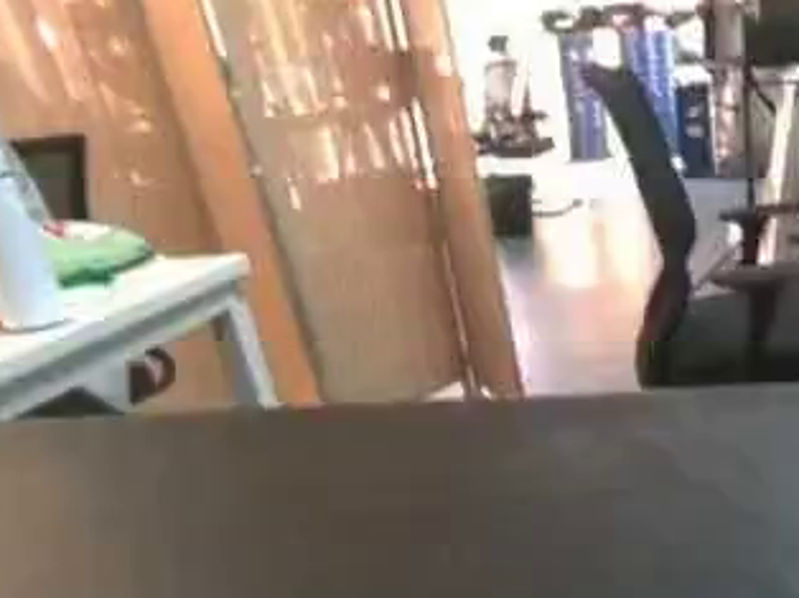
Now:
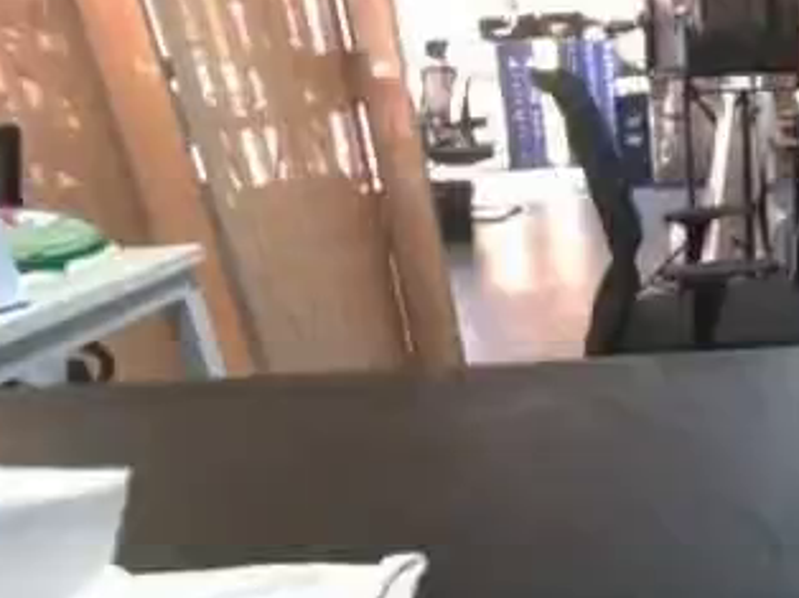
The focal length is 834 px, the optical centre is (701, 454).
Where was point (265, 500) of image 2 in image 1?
[254, 562]
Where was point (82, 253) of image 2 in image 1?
[129, 265]
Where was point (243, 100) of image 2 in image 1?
[303, 100]
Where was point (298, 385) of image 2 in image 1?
[312, 419]
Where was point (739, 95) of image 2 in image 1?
[798, 86]
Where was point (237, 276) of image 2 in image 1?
[295, 278]
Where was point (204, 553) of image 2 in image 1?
out of view
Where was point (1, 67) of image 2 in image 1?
[75, 75]
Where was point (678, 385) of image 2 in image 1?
[714, 426]
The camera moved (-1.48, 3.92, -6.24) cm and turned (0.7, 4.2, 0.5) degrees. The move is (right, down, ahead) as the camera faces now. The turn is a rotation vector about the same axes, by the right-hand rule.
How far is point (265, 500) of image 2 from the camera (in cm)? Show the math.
In image 1: (254, 562)
Lens distortion: small
Corrected for the turn = (254, 562) rotated by (-0.7, -4.2, -0.5) degrees = (172, 582)
Disparity in x = 172 - 265 = -93 px
Pixels from centre = 172 - 701 = -529 px
Depth = (focal length · move right - pixels from centre · move ahead) / disparity = (834 · (-1.48) - (-529) · (-6.24)) / (-93) = (-1234.32 - 3300.96) / (-93) = -4535.28 / (-93) = 48.8 cm
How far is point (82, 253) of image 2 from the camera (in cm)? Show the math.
In image 1: (129, 265)
Lens distortion: too large to triangulate
Estimated depth ≈ 115.9 cm
